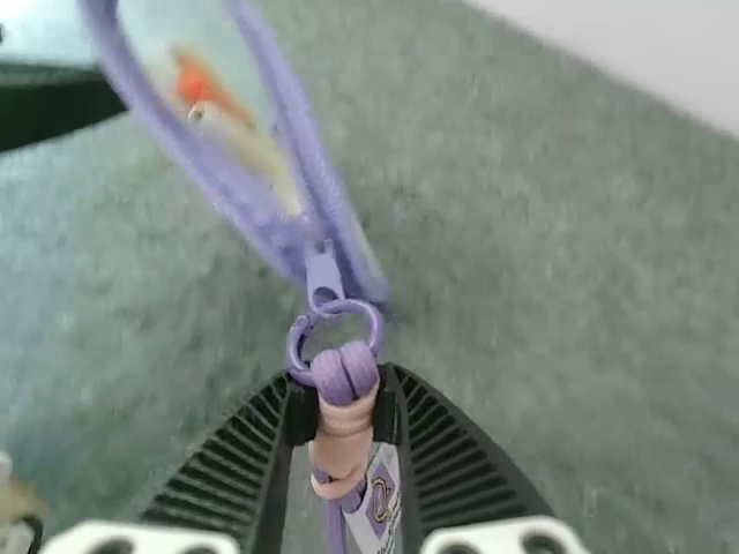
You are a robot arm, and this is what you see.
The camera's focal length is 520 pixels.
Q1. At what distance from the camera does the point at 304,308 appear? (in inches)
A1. approximately 12.3 inches

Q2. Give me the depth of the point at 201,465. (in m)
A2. approximately 0.089 meters

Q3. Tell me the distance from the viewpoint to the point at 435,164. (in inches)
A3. approximately 14.4 inches

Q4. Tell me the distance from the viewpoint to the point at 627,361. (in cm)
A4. approximately 31.1 centimeters

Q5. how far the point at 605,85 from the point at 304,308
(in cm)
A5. approximately 29.5 centimeters

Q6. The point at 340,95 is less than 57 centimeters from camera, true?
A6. yes

